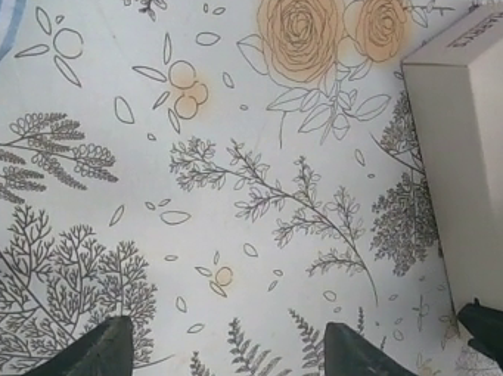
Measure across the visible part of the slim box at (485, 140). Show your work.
Physical span: about 13.6 cm
Edge pixels: (478, 8), (495, 307)
Span in the image = sqrt((495 - 478)^2 + (307 - 8)^2) = 299 px
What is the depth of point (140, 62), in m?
0.171
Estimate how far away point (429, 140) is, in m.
0.248
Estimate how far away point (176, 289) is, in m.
0.202
